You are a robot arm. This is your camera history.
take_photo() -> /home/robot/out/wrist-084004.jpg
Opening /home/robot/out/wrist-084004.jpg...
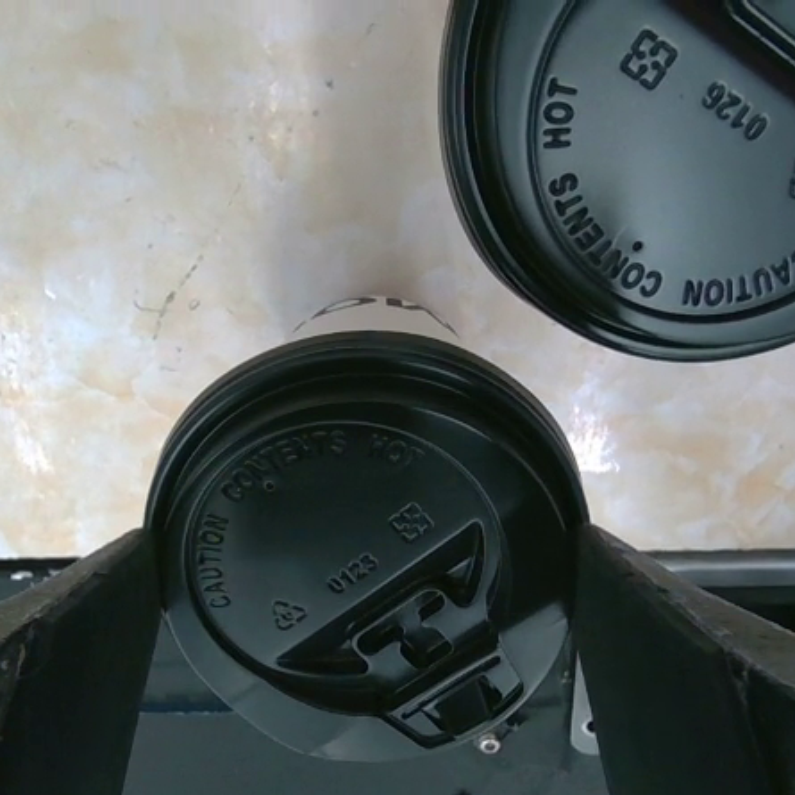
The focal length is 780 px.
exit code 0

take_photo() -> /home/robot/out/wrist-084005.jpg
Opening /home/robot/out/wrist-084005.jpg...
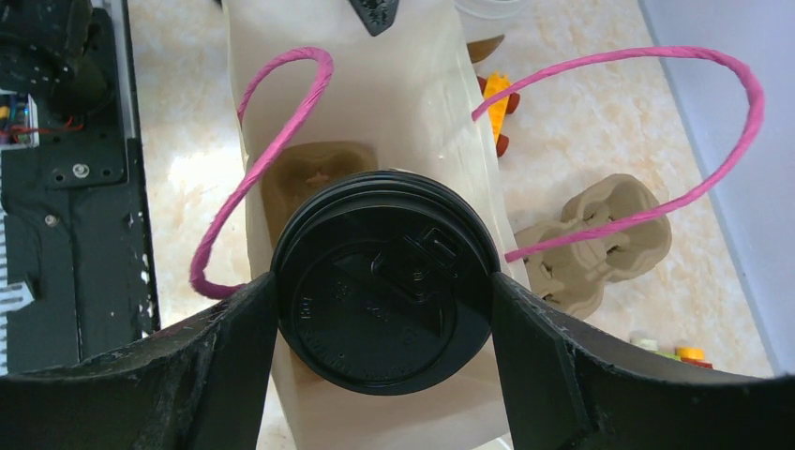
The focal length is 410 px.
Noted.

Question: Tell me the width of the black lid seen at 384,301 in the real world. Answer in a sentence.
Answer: It's about 7.5 cm across.

